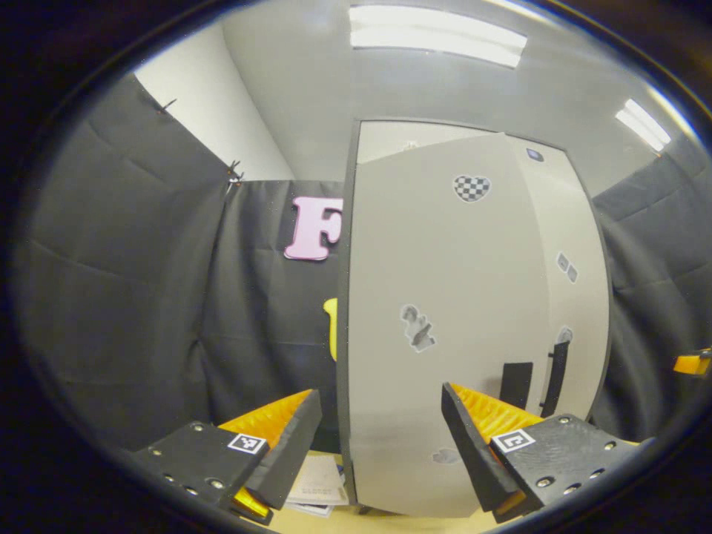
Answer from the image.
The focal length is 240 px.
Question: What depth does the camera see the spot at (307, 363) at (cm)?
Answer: Approx. 76.3cm

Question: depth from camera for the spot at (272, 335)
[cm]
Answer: Approx. 78.8cm

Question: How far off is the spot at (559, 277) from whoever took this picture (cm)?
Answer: Approx. 25.3cm

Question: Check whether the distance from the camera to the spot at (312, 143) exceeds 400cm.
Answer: Nope

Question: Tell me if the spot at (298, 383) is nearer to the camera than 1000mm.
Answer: Yep

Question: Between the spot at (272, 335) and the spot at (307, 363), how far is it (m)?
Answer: Approx. 0.169m

